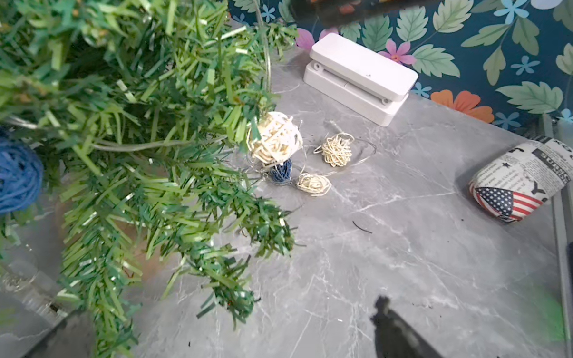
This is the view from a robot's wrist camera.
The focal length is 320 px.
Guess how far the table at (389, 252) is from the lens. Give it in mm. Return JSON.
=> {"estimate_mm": 358}
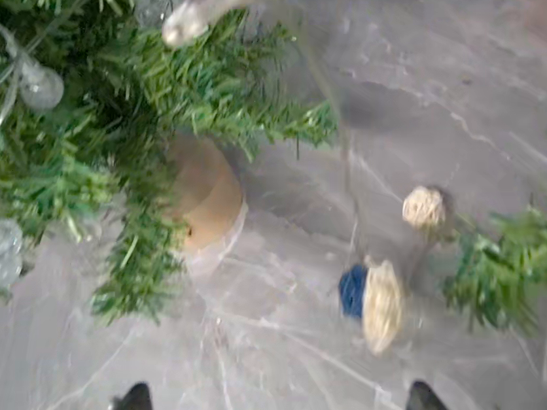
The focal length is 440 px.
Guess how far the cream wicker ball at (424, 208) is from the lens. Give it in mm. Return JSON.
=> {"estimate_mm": 343}
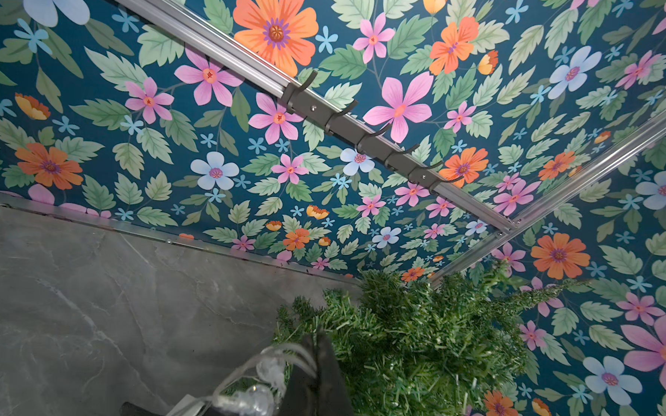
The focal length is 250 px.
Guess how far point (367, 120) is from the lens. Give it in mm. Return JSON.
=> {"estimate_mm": 486}
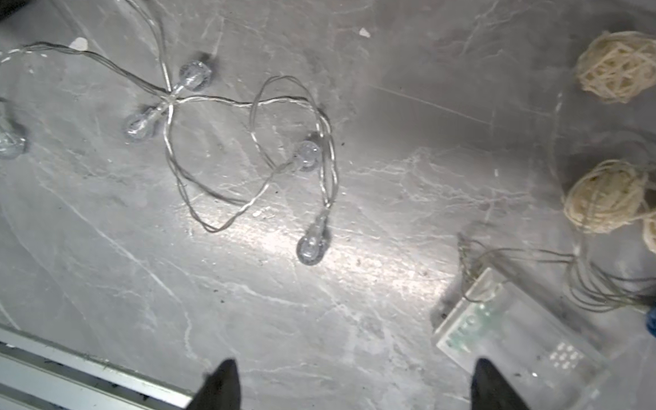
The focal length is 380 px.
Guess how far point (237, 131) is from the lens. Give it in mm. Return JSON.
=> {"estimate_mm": 226}
